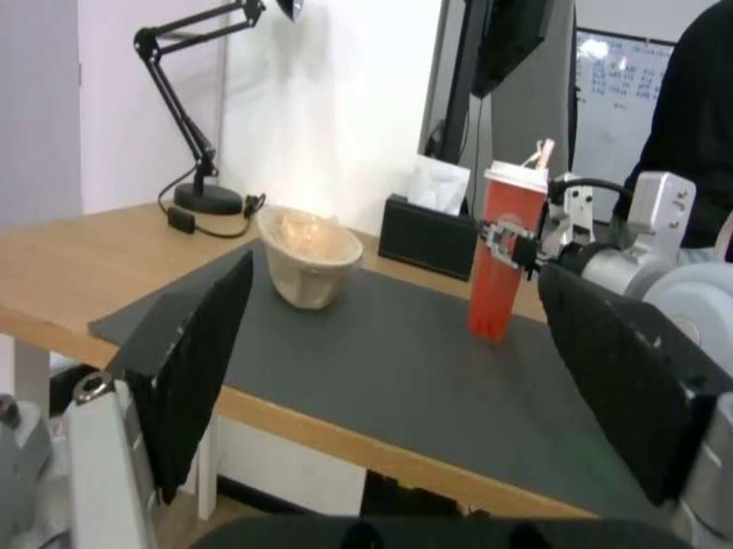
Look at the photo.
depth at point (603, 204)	247.1 centimeters
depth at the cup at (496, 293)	51.5 centimeters
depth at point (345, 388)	37.1 centimeters
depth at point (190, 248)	59.4 centimeters
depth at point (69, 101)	95.1 centimeters
